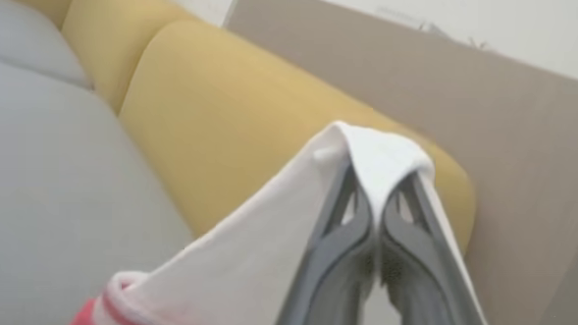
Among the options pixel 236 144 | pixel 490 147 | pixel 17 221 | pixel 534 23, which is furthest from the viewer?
pixel 534 23

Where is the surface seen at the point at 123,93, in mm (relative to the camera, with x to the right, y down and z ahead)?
(-516, -221, 1612)

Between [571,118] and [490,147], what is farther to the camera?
[490,147]

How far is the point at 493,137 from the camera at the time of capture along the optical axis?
878mm

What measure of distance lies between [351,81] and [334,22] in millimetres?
222

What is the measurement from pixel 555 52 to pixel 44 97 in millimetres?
1241

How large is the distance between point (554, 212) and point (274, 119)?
1.721ft

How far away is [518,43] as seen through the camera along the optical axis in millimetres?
1144

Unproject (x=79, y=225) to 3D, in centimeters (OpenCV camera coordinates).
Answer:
(-29.9, 8.9, 76.6)

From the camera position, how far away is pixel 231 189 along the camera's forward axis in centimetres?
94.4

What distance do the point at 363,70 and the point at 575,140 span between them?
0.588 metres

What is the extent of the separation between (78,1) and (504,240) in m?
2.282

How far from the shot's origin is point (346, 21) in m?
1.307

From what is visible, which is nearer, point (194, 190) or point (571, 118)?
point (571, 118)

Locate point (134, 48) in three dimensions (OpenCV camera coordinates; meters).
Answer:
(-0.484, -0.366, 1.604)

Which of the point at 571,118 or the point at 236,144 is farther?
the point at 236,144

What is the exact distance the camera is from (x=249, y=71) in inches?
42.33

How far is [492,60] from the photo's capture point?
2.965 ft

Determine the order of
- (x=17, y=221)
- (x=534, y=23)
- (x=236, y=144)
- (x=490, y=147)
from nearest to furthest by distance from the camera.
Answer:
(x=17, y=221)
(x=490, y=147)
(x=236, y=144)
(x=534, y=23)

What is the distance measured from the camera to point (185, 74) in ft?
4.102

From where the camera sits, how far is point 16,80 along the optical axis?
129.2cm

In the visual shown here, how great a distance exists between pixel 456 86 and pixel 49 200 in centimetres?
76.1

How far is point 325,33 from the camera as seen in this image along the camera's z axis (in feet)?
4.520
